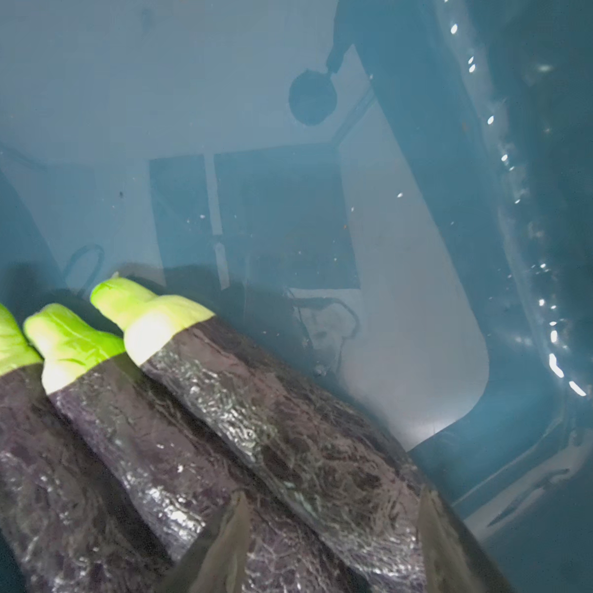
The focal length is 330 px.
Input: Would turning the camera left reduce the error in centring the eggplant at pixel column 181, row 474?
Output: Yes.
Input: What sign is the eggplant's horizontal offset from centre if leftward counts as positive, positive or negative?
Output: Positive.
